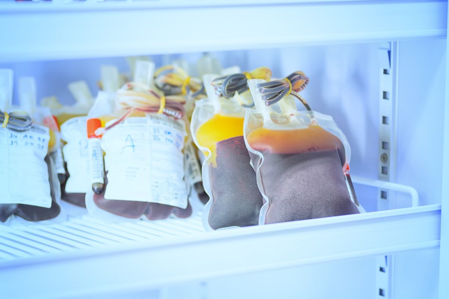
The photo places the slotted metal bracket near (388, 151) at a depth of 36 inches.
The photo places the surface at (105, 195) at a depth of 36 inches.
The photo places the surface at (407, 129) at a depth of 34 inches.
